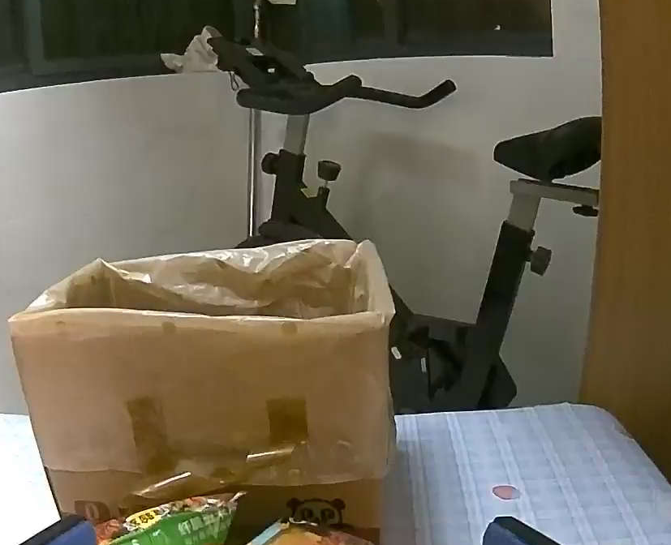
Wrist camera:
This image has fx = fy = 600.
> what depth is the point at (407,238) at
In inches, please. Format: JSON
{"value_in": 61.7}
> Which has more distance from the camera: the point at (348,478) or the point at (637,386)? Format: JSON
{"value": "point at (637,386)"}
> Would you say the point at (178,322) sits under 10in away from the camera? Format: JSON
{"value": false}
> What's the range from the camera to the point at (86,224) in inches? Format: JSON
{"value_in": 54.0}
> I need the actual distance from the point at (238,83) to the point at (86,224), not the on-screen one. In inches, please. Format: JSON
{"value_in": 24.9}
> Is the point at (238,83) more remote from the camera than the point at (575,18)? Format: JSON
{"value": true}
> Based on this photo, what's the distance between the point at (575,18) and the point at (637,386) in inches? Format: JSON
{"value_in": 33.4}
